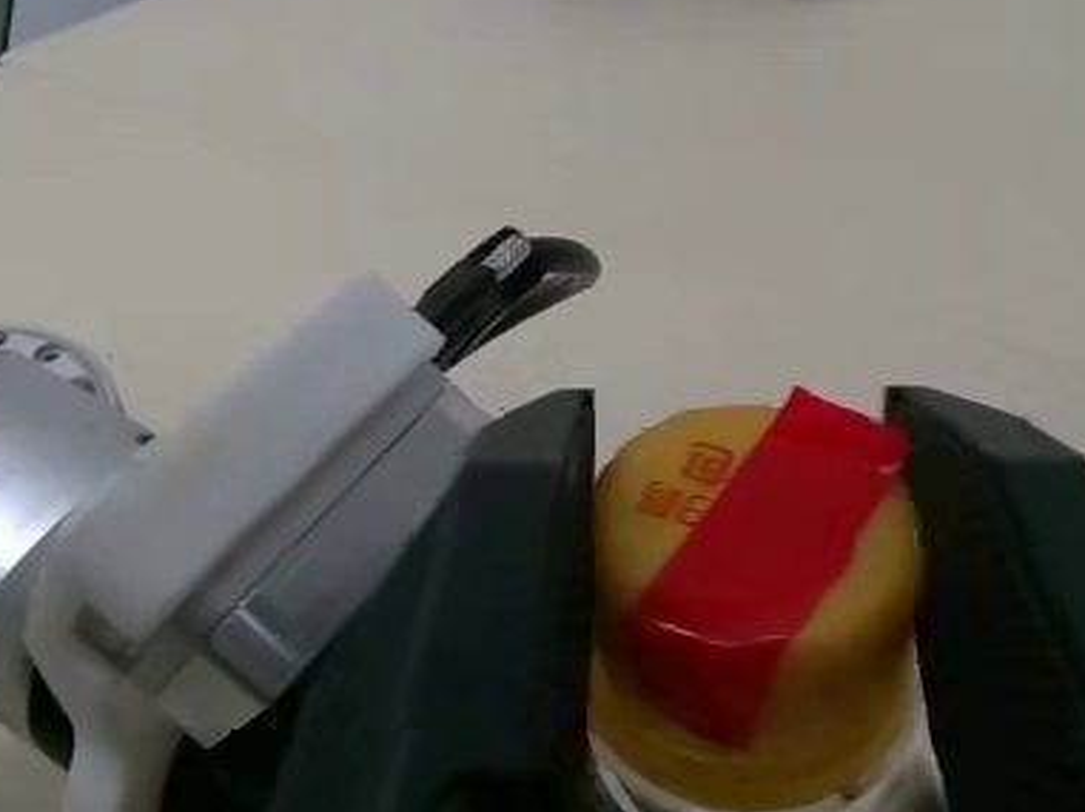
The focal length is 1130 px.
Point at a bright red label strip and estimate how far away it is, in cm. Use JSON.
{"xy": [727, 605], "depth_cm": 8.0}
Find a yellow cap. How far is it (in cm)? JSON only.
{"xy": [841, 696], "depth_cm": 8.1}
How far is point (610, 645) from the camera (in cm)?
8.3
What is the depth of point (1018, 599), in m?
0.069
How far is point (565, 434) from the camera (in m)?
0.083
